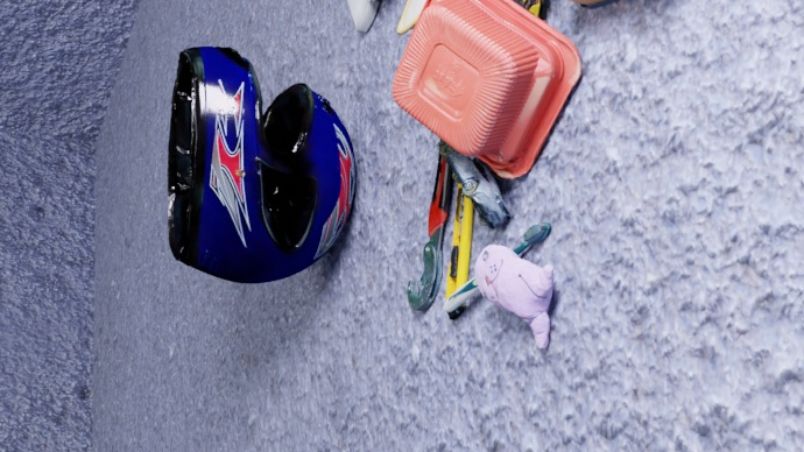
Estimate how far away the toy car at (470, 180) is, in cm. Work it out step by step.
Edge pixels: (439, 142), (504, 226)
Real size ≈ 11.0 cm
Size in pixels = √((504 - 439)² + (226 - 142)²) = 106 px
Focal length ≈ 1070 px
Depth = focal length · real size / size in pixels = 1070 · 11.0 / 106 = 111.0 cm
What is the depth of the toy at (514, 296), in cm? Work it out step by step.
Edge pixels: (476, 261), (550, 331)
Real size ≈ 9.6 cm
Size in pixels = √((550 - 476)² + (331 - 261)²) = 102 px
Depth = focal length · real size / size in pixels = 1070 · 9.6 / 102 = 100.7 cm
